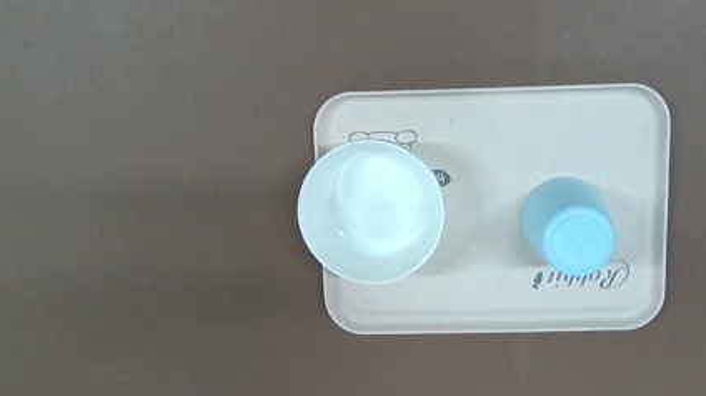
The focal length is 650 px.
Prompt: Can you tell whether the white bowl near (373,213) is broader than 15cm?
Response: no

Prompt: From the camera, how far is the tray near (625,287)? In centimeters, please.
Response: approx. 58.2cm

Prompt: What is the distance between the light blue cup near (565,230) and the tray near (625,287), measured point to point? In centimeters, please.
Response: approx. 13.3cm

